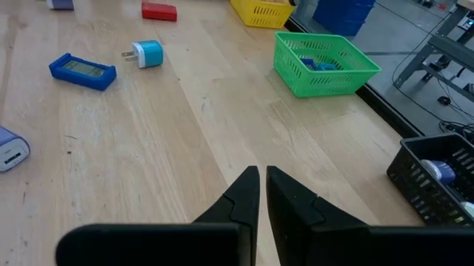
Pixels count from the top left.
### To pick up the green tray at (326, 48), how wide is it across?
My estimate is 17cm.

